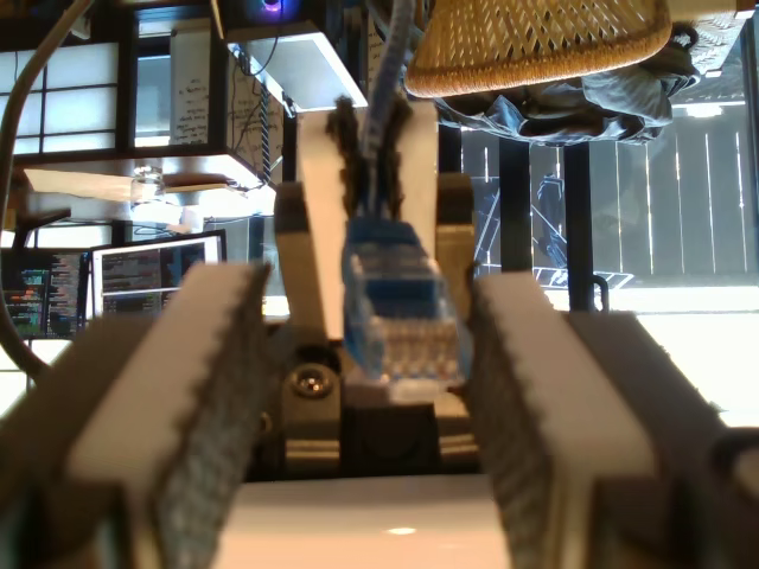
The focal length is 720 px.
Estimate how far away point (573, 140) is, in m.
1.666
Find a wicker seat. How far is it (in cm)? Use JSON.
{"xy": [480, 44], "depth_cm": 115.1}
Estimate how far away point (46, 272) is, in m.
2.115
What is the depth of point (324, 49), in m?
1.466
